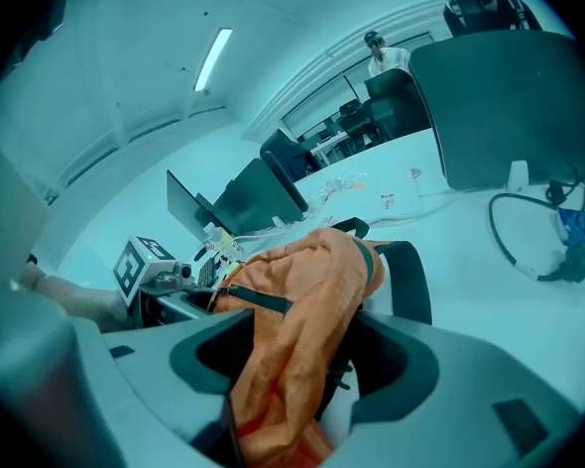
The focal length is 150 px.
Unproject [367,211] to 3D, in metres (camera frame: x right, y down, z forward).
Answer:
(0.171, -0.052, 0.319)

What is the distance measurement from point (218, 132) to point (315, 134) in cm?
220.2

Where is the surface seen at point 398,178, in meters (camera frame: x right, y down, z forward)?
(0.281, -0.148, 0.337)

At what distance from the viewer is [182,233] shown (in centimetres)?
224.4

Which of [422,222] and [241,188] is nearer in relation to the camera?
[422,222]

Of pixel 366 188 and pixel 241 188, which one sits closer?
pixel 366 188

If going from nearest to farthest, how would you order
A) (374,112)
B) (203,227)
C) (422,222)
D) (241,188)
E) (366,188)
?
(422,222)
(366,188)
(241,188)
(203,227)
(374,112)

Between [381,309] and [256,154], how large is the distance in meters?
3.84

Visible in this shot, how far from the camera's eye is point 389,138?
85.7cm

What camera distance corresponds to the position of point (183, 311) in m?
0.13

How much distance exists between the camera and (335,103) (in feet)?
7.91

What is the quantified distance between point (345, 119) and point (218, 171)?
8.106 ft

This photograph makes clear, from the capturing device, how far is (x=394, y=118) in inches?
30.36

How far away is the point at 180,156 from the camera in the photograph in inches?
91.62

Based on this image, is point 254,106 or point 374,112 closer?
point 374,112

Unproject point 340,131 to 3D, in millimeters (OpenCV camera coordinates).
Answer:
(963, -2089, 2620)

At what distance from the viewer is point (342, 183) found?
0.48 m

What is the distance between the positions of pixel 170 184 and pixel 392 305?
79.3 centimetres

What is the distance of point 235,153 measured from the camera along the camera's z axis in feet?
9.81

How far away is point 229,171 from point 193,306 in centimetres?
328.8

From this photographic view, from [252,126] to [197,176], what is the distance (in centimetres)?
165.0

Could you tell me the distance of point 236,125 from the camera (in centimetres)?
307.6

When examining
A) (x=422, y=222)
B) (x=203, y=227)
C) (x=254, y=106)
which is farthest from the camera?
(x=254, y=106)
